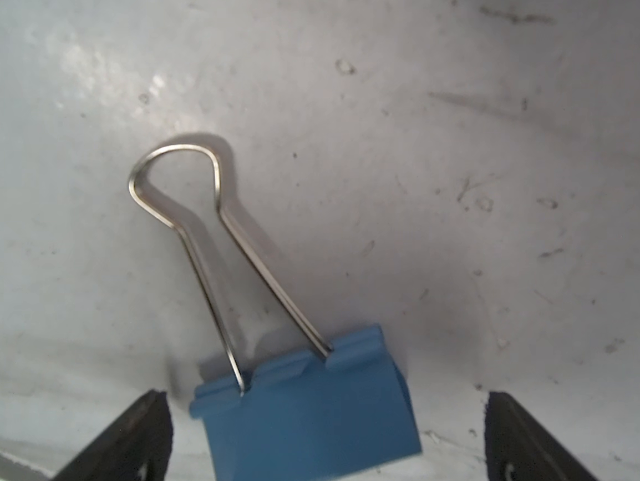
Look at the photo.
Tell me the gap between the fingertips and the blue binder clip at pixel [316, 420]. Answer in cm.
It's 0.9 centimetres.
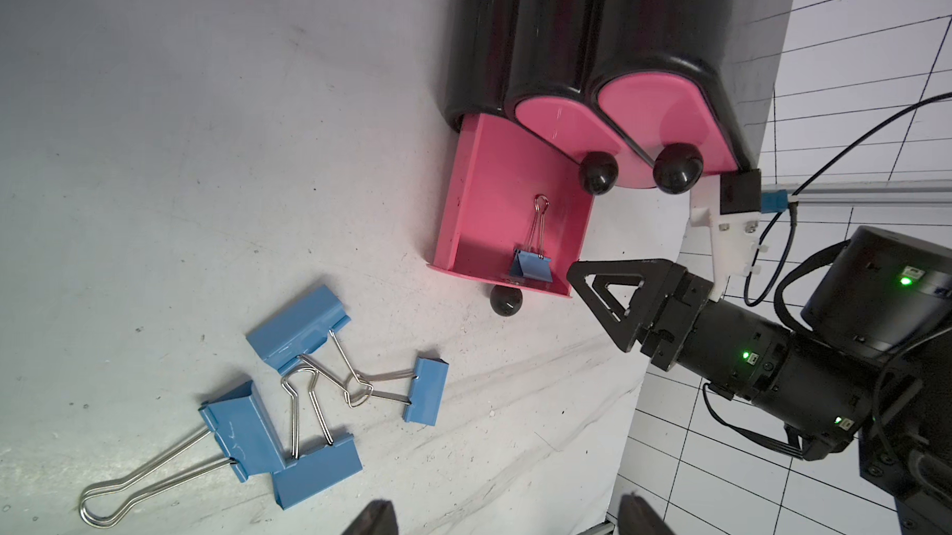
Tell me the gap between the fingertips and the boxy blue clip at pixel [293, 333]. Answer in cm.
It's 16.9 centimetres.
